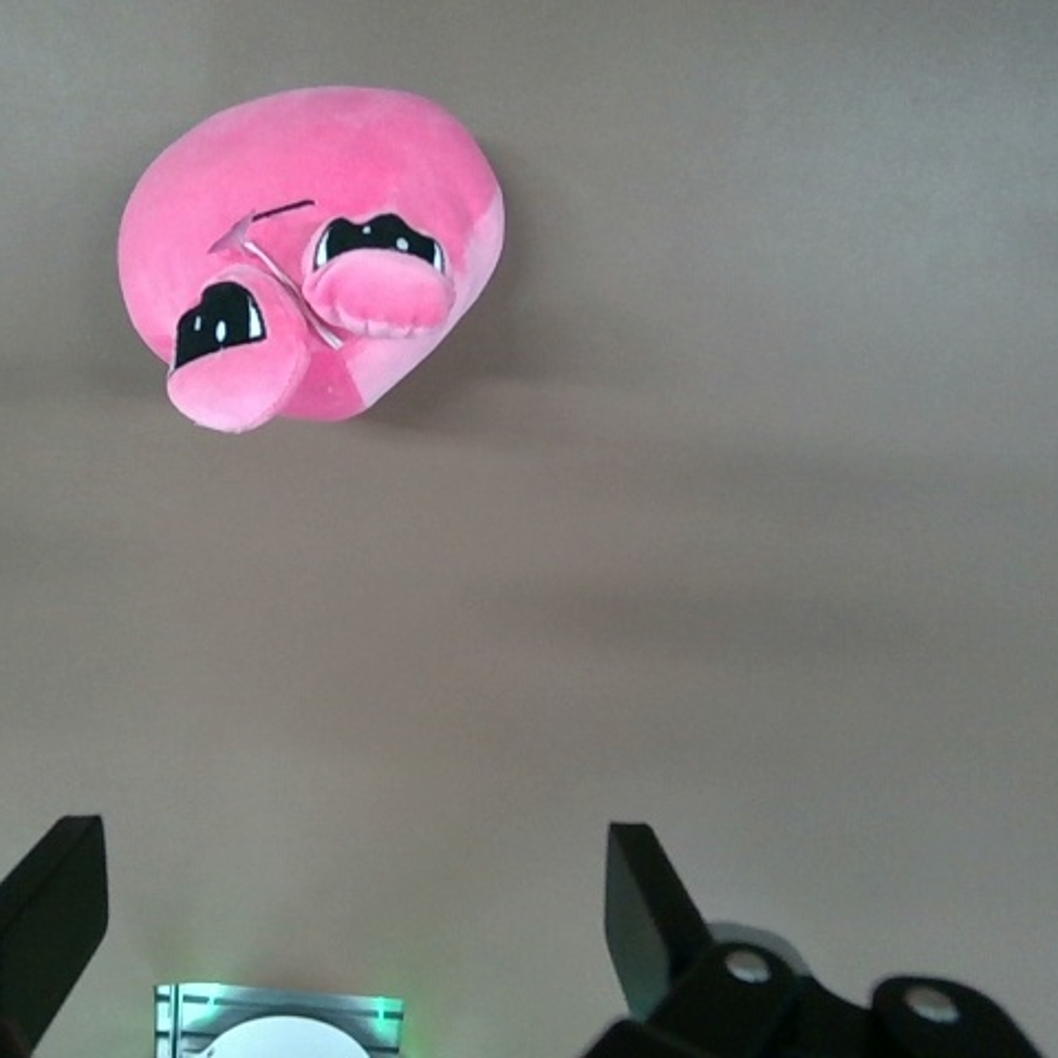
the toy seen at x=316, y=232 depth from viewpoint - 32.0 cm
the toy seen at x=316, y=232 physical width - 18.1 cm
